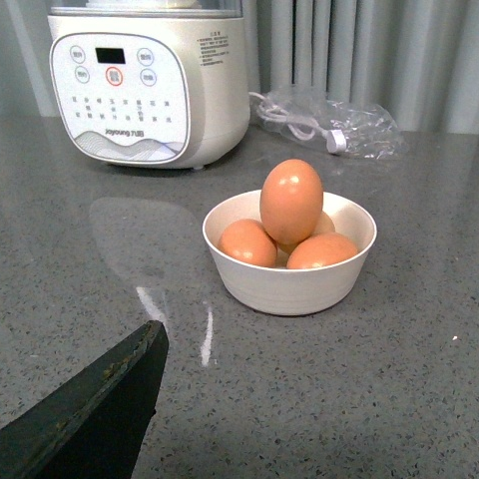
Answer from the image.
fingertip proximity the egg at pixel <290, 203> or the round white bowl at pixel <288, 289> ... round white bowl
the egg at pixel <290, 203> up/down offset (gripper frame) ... down by 34 mm
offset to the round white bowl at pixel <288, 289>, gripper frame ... left by 9 mm; down by 73 mm; forward by 117 mm
